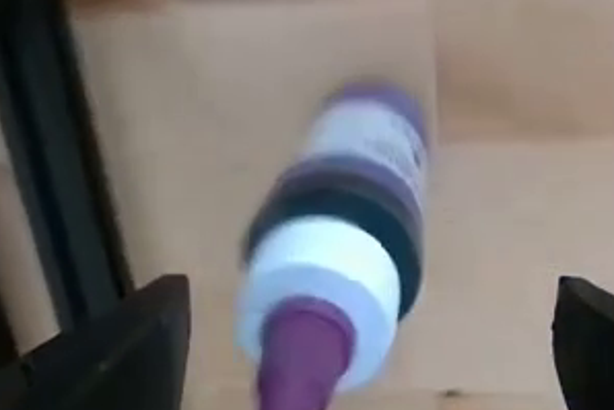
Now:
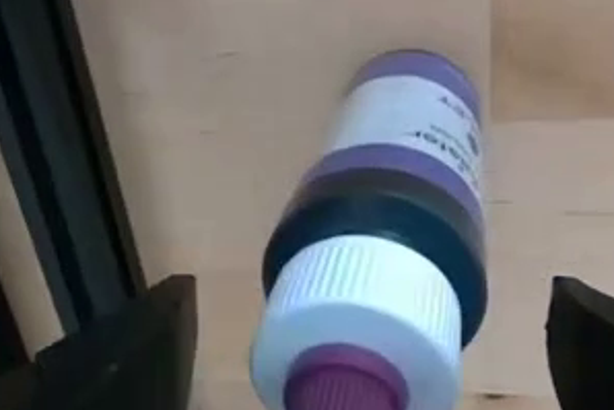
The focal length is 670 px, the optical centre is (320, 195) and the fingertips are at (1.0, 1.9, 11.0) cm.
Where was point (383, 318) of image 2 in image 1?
[339, 278]
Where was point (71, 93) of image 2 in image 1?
[75, 123]
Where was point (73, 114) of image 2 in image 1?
[77, 141]
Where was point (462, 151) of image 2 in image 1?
[407, 163]
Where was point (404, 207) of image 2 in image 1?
[358, 199]
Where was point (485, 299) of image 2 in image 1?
[420, 278]
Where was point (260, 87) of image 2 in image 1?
[241, 115]
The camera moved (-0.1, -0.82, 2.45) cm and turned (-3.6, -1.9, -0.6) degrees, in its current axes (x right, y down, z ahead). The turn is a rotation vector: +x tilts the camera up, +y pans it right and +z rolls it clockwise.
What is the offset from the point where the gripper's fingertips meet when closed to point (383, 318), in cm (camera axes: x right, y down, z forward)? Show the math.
Same point in image 1: (339, 278)
Lens distortion: small
With the camera's turn undone = (339, 278) rotated by (3.6, 1.9, 0.6) degrees = (360, 236)
Disparity in y = 236 − 318 = -82 px
Pixels from centre = 236 − 195 = 41 px
Depth = (focal length × move down − pixels from centre × move ahead) ÷ disparity = (670 × (-0.82) − 41 × 2.45) ÷ (-82) = (-549.4 − 100.45) ÷ (-82) = -649.85 ÷ (-82) = 7.9 cm
Right of the camera = (x − centre x) × depth ÷ focal length = (383 − 320) × 7.9 ÷ 670 = 0.7 cm
Down from the camera = (y − centre y) × depth ÷ focal length = (318 − 195) × 7.9 ÷ 670 = 1.5 cm
From the fingertips = (right, down, depth) − fingertips = (0.7, 1.5, 7.9) − (1.0, 1.9, 11.0) = (-0.3, -0.4, -3.1) cm
Would the fingertips close on that exact spot? maybe
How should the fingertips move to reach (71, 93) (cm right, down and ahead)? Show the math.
Same point in image 1: (75, 123)
Lens distortion: small
With the camera's turn undone = (75, 123) rotated by (3.6, 1.9, 0.6) degrees = (99, 79)
Disparity in x = 99 − 71 = 28 px
Pixels from centre = 99 − 320 = -221 px
Depth = (focal length × move right − pixels from centre × move ahead) ÷ disparity = (670 × (-0.1) − (-221) × 2.45) ÷ 28 = (-67 − (-541.45)) ÷ 28 = 474.45 ÷ 28 = 16.9 cm
Right of the camera = (x − centre x) × depth ÷ focal length = (71 − 320) × 16.9 ÷ 670 = -6.3 cm
Down from the camera = (y − centre y) × depth ÷ focal length = (93 − 195) × 16.9 ÷ 670 = -2.6 cm
From the fingertips = (right, down, depth) − fingertips = (-6.3, -2.6, 16.9) − (1.0, 1.9, 11.0) = (-7.3, -4.5, 5.9) cm
Would the fingertips close on that exact spot? no
